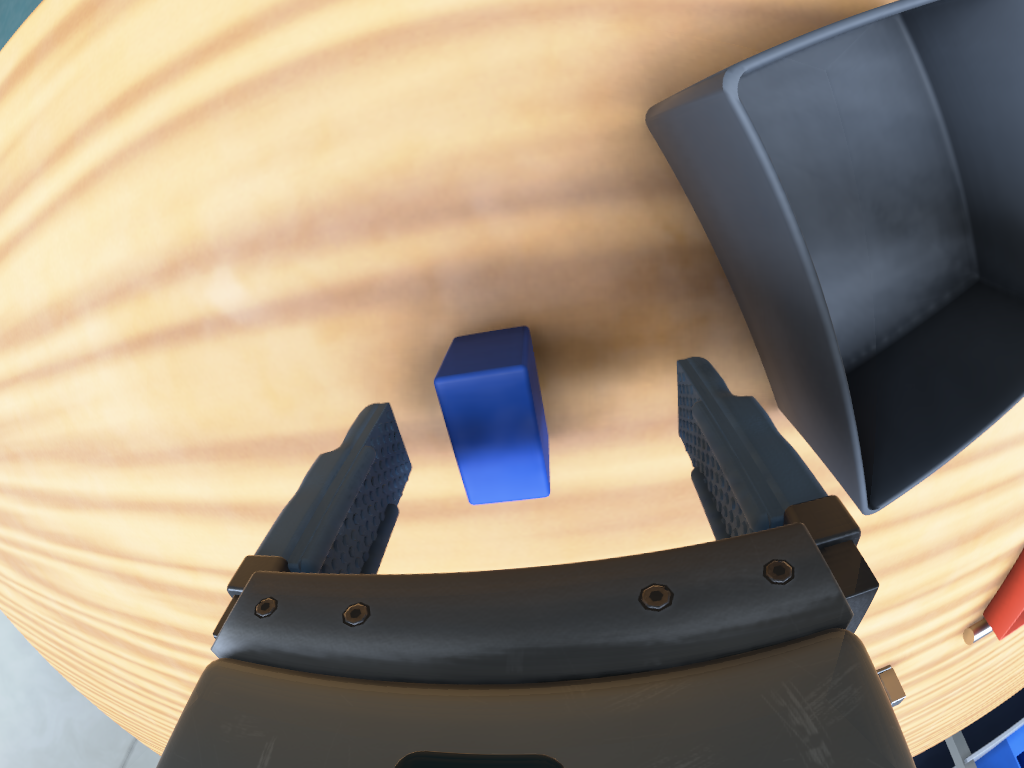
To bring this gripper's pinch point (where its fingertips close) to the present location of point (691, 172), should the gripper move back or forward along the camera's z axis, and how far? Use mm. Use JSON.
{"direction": "back", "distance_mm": 27}

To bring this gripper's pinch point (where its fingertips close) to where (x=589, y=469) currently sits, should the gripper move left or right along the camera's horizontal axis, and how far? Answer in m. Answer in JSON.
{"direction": "right", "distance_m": 0.027}

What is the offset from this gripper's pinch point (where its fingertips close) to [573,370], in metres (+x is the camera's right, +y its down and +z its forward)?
(0.016, -0.017, 0.029)

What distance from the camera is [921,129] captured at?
0.396 feet

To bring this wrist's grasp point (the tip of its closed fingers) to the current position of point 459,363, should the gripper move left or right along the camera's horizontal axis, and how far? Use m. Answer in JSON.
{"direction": "left", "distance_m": 0.025}

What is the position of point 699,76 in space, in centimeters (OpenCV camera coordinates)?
(6.6, -10.9, 13.0)

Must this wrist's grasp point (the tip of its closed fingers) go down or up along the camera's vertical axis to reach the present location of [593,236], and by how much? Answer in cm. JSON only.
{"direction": "up", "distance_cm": 6.4}

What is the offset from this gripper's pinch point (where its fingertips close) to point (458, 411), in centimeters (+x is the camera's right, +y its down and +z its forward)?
(-2.5, -0.3, -0.6)

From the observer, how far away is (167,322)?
0.181 metres

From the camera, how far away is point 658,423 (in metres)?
0.191

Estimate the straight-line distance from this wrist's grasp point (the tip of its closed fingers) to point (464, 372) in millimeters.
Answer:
29

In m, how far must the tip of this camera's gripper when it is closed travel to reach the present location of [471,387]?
0.025

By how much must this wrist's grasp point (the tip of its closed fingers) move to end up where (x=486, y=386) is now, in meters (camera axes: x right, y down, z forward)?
(-0.016, -0.011, -0.011)

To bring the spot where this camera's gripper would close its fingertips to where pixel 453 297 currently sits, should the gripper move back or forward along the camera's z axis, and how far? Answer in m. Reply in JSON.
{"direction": "forward", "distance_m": 0.019}

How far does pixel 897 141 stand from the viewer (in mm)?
125

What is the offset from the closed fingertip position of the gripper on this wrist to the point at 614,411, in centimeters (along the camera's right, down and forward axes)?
(3.5, 0.0, 3.6)

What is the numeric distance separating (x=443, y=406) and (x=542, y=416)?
0.144 ft

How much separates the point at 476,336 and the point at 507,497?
6.0 cm

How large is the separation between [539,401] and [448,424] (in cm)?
3.8

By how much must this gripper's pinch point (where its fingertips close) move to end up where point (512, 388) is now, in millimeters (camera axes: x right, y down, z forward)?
(-8, -10, -11)
